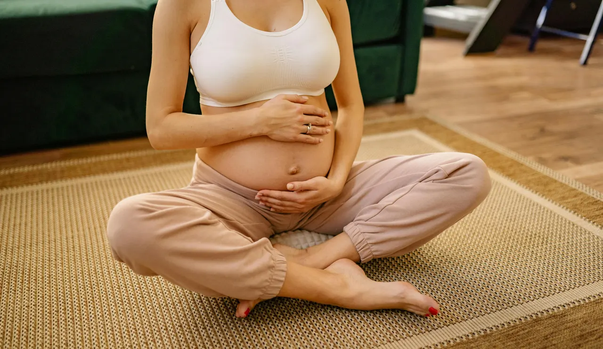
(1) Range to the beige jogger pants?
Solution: Around 1.48 m.
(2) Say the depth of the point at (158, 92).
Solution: Around 1.42 m.
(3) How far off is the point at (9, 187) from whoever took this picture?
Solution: Around 2.09 m.
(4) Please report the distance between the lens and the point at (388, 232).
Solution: Around 1.49 m.
